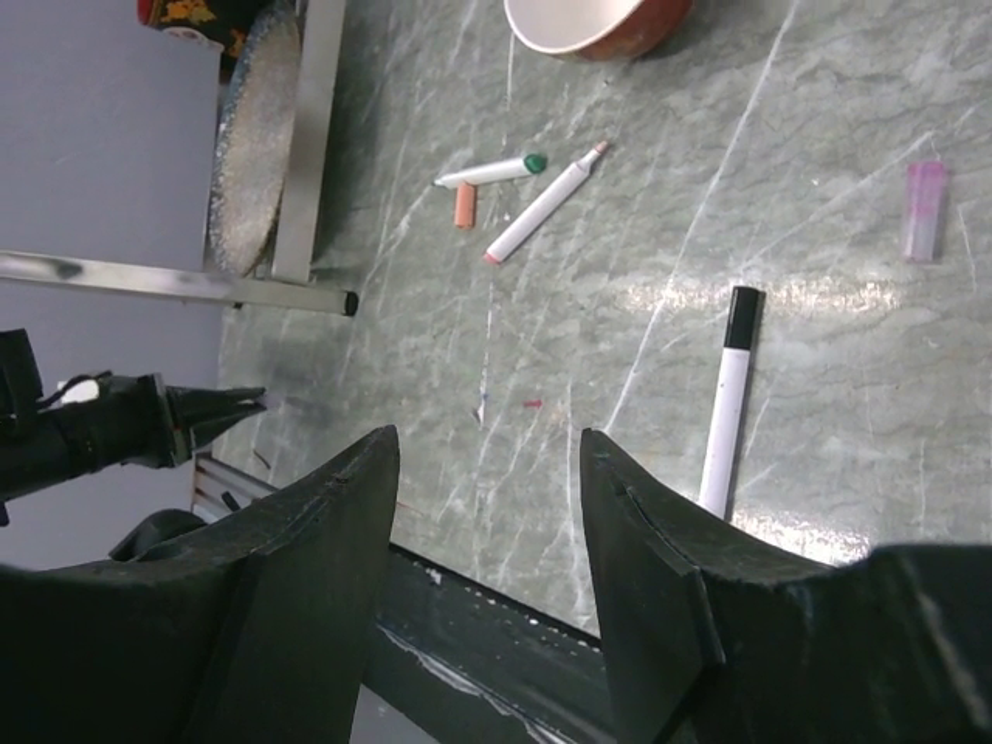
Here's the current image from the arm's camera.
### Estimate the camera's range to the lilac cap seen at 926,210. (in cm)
24.9 centimeters

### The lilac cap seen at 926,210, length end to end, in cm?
4.2 centimeters

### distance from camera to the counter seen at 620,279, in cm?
35.3 centimeters

